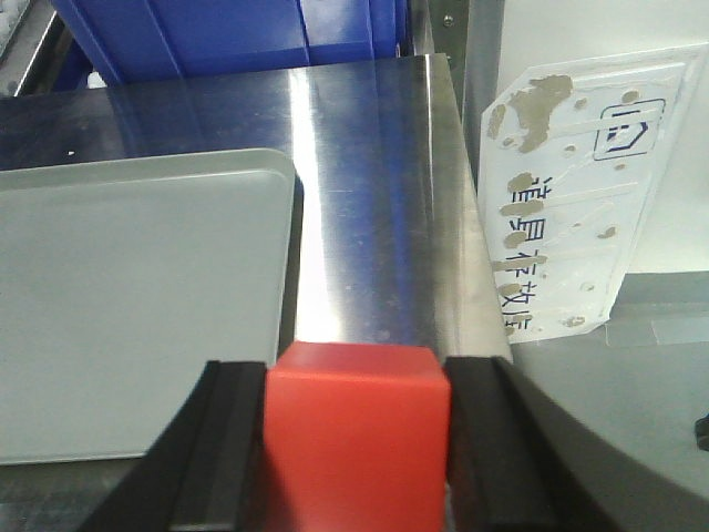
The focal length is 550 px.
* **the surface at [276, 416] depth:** 96 mm.
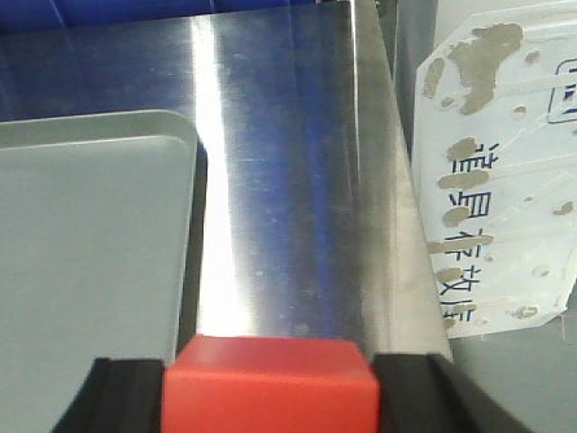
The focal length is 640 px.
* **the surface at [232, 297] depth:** 347 mm.
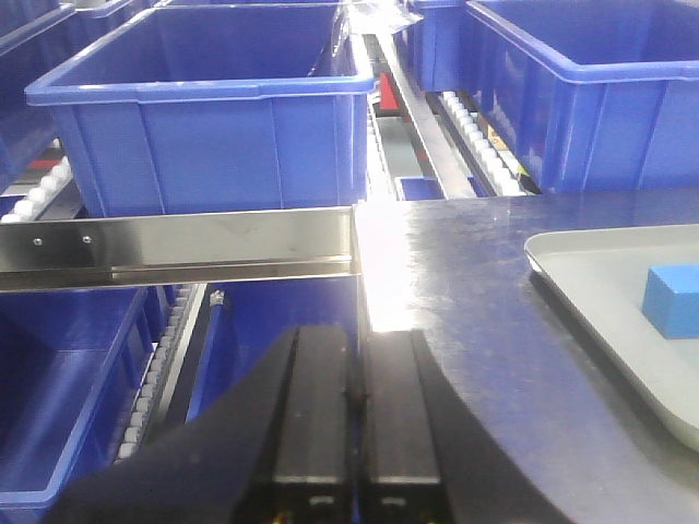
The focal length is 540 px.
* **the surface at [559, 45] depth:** 954 mm.
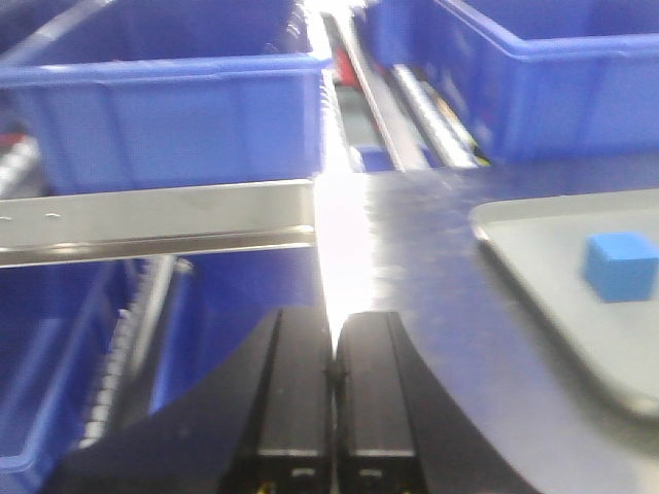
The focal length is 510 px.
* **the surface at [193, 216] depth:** 634 mm.
